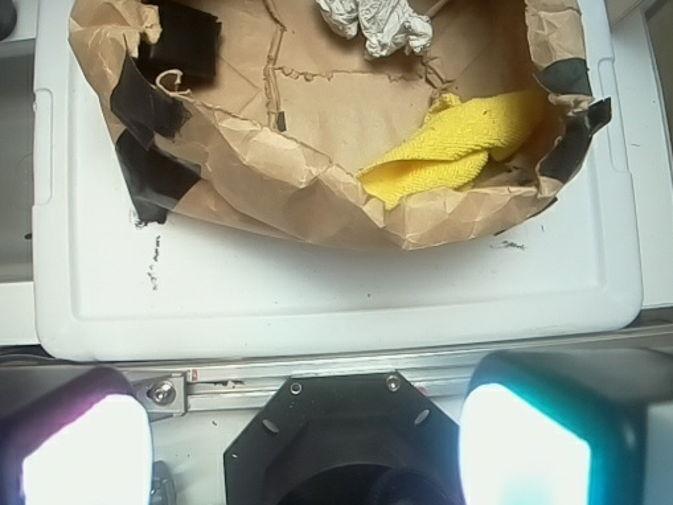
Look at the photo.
What is the true 3D distance from the point at (x=320, y=57) to the point at (x=99, y=348), in inches?
9.8
What's the camera's distance to the point at (x=99, y=348), in inches?
11.0
What's the depth to the point at (x=394, y=288), in inches?
11.9
Estimate the true distance between the point at (x=394, y=288) and the point at (x=546, y=224). (Unit: inches)
4.7
Quick one: depth of the point at (x=320, y=57), in inches?
11.4
